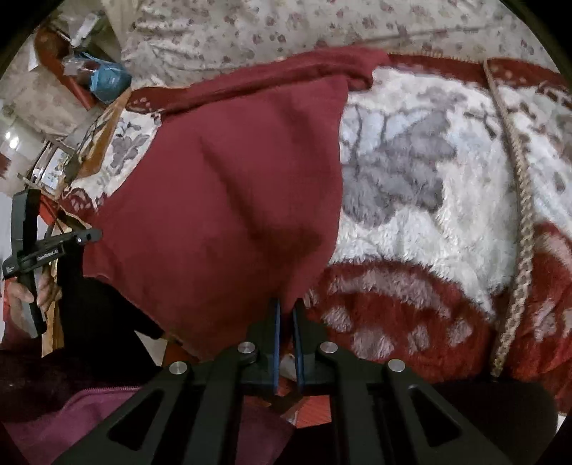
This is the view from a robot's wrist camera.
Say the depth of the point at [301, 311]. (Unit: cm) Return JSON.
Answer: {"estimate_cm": 10.8}
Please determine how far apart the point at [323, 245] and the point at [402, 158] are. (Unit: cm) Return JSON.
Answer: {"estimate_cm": 9.8}
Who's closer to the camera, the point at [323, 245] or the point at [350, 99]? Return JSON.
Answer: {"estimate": "point at [323, 245]"}
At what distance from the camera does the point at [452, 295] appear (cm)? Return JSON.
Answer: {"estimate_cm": 10.5}
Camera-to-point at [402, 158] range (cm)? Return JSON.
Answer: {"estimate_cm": 14.6}
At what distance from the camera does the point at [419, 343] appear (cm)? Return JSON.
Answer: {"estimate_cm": 11.0}
